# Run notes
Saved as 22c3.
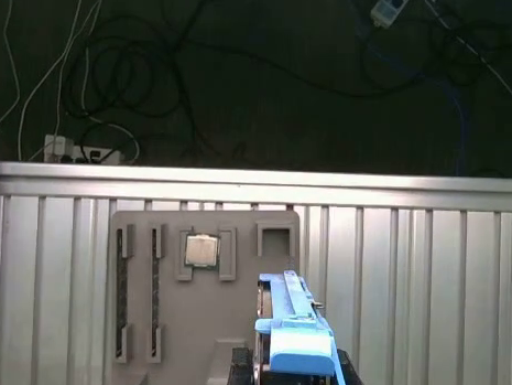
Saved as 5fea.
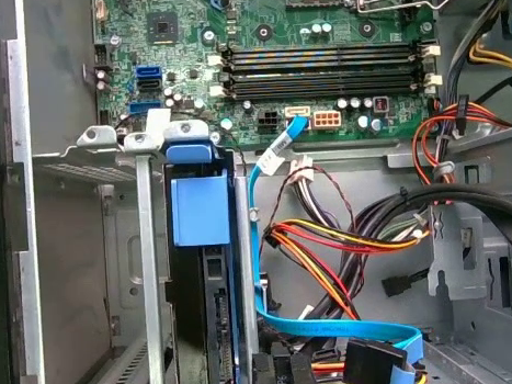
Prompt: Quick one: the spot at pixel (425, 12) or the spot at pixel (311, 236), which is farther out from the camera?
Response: the spot at pixel (425, 12)

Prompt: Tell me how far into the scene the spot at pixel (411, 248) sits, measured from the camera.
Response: 321 mm

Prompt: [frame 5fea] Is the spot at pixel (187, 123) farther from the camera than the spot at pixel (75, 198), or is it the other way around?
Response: the spot at pixel (75, 198)

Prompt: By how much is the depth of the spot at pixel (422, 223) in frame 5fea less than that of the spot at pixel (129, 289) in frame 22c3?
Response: 194 mm

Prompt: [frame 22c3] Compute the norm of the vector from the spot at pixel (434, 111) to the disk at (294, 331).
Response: 1315 mm

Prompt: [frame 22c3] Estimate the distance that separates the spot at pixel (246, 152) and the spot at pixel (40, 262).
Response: 871 mm

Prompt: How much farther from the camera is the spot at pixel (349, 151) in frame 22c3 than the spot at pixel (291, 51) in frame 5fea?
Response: 998 mm

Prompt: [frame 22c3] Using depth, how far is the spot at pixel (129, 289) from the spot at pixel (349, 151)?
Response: 958 mm

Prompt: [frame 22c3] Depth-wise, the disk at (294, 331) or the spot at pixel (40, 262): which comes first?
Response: the disk at (294, 331)

